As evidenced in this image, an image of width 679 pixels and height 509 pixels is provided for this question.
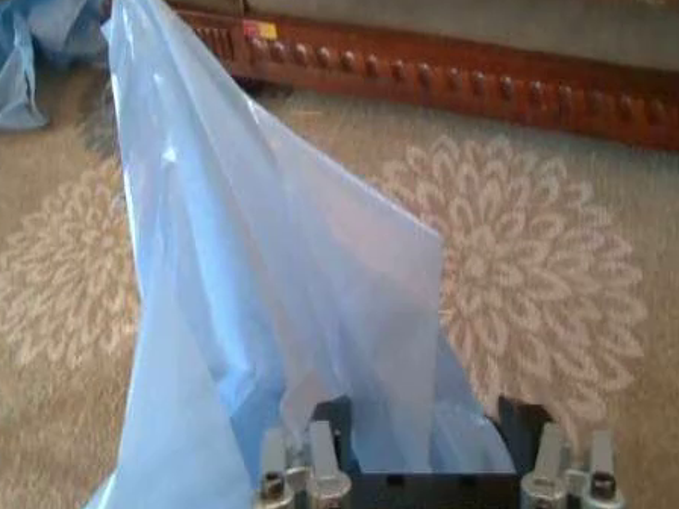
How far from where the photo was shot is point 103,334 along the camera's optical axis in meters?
0.686

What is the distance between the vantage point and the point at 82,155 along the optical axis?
0.911m

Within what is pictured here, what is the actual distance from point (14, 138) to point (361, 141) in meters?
0.631

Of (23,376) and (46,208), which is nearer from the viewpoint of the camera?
(23,376)

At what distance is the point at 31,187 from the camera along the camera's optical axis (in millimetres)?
870

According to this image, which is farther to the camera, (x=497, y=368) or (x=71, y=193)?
(x=71, y=193)

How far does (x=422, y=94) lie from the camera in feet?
2.393

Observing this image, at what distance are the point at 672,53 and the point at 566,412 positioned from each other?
0.361m

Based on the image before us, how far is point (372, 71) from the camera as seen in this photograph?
0.741 metres

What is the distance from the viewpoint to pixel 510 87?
2.188 ft

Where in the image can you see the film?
[231,308]

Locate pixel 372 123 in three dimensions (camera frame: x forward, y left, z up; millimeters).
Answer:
(866, -60, 173)

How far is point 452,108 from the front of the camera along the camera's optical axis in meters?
0.716

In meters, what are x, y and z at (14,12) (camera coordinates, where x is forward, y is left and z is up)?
(0.956, 0.582, 0.328)

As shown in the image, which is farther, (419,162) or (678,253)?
(419,162)

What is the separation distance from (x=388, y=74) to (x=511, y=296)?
0.305 metres

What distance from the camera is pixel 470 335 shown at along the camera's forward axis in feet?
2.005

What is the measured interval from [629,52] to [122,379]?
28.09 inches
